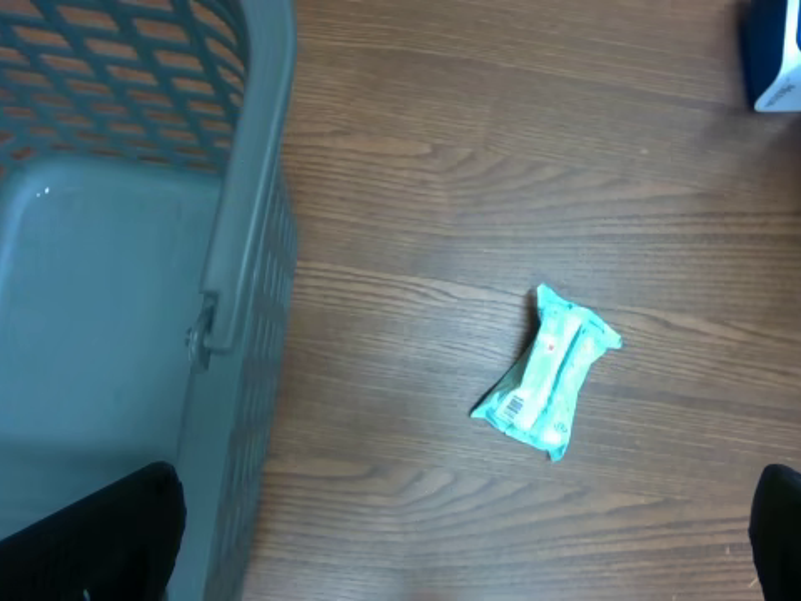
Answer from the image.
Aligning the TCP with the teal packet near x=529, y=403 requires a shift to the right.
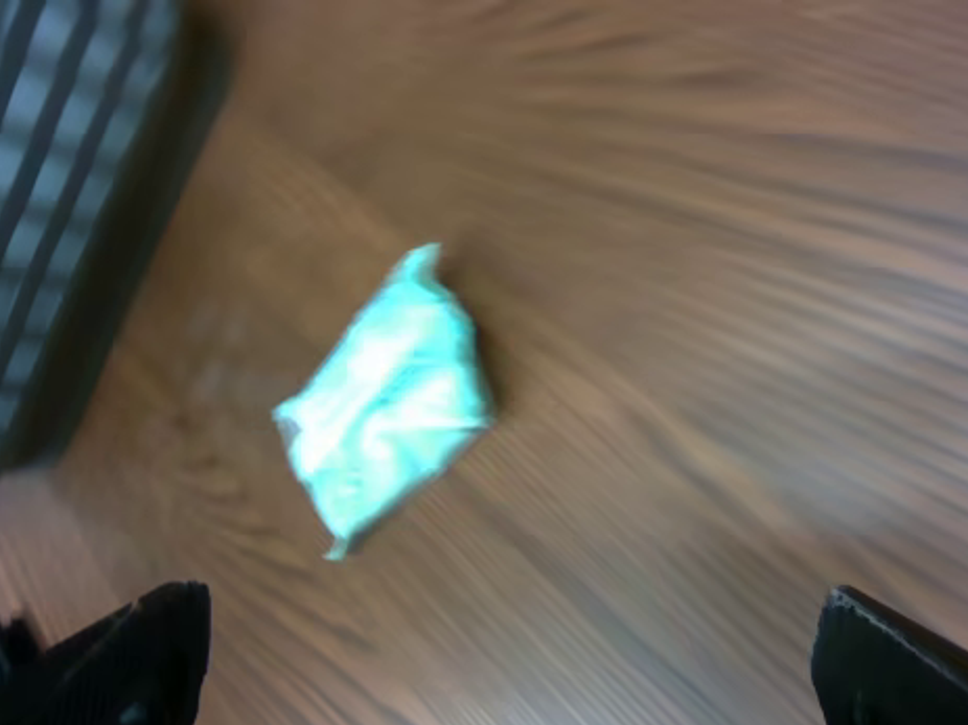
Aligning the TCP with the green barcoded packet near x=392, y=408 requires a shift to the left.
